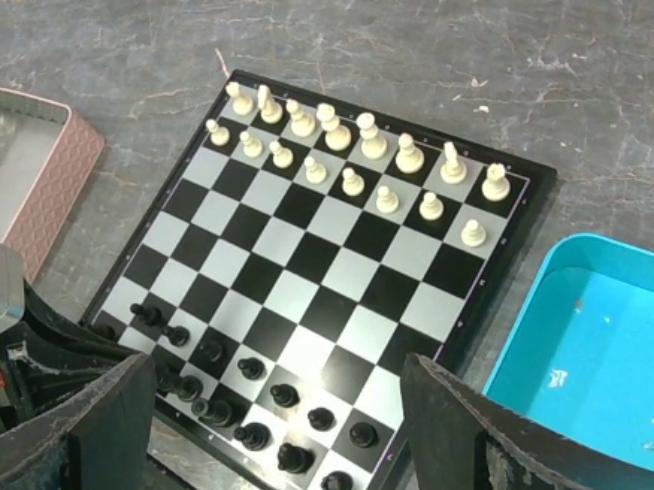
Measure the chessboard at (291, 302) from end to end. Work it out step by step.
Physical span ≈ 28.0 cm
Edge pixels: (212, 453), (390, 116)
Apparent span = sqrt((390 - 212)^2 + (453 - 116)^2) = 381 px
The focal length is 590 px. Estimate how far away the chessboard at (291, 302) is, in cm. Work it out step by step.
Depth = focal length * physical span / apparent span = 590 * 28.0 / 381 = 43.4 cm
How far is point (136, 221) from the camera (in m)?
0.511
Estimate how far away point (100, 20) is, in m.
0.610
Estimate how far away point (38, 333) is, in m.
0.349
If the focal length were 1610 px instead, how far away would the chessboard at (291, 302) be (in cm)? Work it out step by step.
Depth = focal length * physical span / apparent span = 1610 * 28.0 / 381 = 118.3 cm
